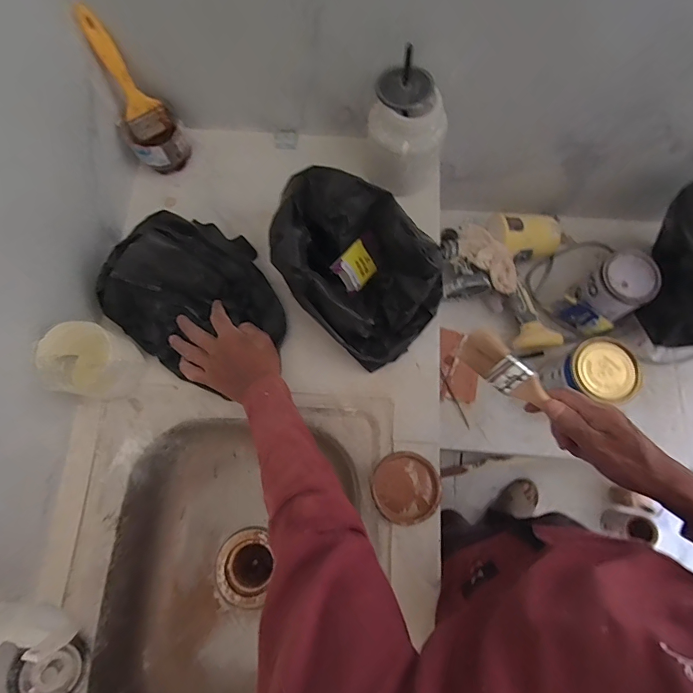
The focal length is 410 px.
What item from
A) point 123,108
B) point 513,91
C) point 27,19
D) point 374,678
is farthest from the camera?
point 513,91

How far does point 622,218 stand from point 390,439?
2.312 ft

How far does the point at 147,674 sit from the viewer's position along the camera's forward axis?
571 millimetres

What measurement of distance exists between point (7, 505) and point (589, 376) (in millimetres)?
808

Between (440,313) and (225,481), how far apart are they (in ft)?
1.65

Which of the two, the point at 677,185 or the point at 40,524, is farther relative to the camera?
the point at 677,185

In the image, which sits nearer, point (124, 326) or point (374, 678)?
point (374, 678)

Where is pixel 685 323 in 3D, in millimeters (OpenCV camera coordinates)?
(544, -37, 652)

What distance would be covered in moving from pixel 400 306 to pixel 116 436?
43.6 cm

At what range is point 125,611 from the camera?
22.83 inches

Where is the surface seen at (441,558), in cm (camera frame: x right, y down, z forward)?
(12.2, 27.2, 52.1)

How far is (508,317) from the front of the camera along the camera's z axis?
30.98 inches

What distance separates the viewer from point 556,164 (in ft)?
2.56

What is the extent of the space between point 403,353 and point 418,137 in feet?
0.99

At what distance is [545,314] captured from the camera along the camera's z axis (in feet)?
2.60

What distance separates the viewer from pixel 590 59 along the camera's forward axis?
1.951 ft

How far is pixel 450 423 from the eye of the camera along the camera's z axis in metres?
0.75

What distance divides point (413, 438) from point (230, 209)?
0.46 metres

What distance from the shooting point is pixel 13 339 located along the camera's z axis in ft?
1.57

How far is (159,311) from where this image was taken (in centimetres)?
58.9

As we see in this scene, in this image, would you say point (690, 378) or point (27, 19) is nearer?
point (27, 19)

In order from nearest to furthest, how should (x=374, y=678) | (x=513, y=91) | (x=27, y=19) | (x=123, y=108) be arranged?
1. (x=374, y=678)
2. (x=27, y=19)
3. (x=123, y=108)
4. (x=513, y=91)

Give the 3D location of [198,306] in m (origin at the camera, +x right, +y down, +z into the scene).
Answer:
(-0.218, -0.059, 0.596)
